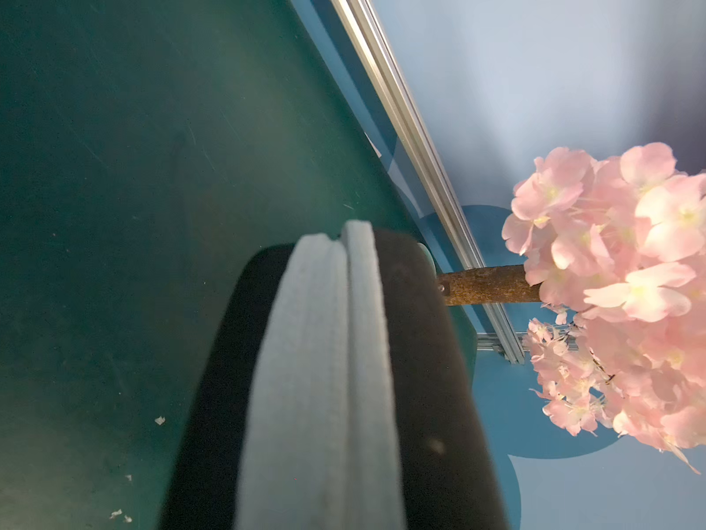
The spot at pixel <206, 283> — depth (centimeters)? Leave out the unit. 25.2
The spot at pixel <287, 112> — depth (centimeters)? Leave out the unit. 34.6
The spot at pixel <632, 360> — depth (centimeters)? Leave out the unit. 20.7
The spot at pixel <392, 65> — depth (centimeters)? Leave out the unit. 35.7
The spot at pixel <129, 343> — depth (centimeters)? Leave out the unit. 20.4
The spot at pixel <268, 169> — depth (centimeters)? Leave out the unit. 31.7
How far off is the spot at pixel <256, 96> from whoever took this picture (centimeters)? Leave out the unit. 31.4
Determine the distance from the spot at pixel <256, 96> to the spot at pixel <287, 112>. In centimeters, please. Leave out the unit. 4.1
